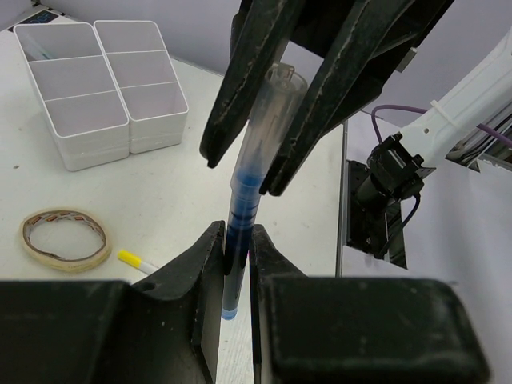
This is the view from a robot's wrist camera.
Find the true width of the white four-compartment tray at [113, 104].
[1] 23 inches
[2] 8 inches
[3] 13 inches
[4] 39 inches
2
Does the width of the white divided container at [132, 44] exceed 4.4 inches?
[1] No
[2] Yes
1
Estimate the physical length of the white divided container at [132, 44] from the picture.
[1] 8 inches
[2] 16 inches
1
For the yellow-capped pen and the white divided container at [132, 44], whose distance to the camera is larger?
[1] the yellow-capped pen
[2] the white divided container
2
